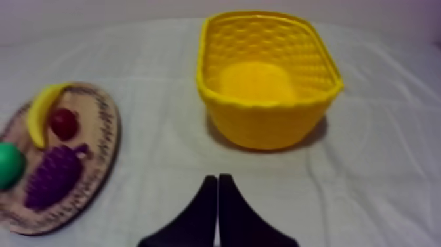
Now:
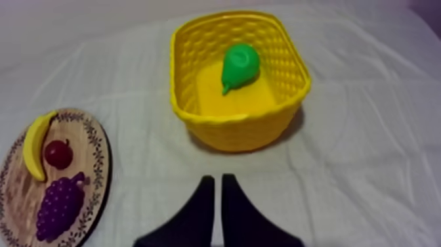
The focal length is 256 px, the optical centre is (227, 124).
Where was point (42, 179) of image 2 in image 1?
[42, 146]
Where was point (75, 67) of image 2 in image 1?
[97, 48]
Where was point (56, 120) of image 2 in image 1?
[68, 91]
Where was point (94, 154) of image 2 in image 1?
[102, 129]
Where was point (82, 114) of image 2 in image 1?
[96, 89]
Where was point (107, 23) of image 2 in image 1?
[138, 11]
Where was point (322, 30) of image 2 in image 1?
[350, 49]
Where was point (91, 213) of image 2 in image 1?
[88, 189]
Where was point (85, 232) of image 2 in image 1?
[78, 209]
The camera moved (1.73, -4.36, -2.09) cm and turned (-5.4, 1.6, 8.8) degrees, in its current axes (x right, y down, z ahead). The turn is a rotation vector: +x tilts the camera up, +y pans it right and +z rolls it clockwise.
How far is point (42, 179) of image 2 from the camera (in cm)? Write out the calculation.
Same point in image 1: (42, 146)
Lens distortion: too large to triangulate
Depth by eye: about 36.1 cm
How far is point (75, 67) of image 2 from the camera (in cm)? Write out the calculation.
Same point in image 1: (97, 48)
Lens distortion: too large to triangulate
Depth by eye: about 53.3 cm
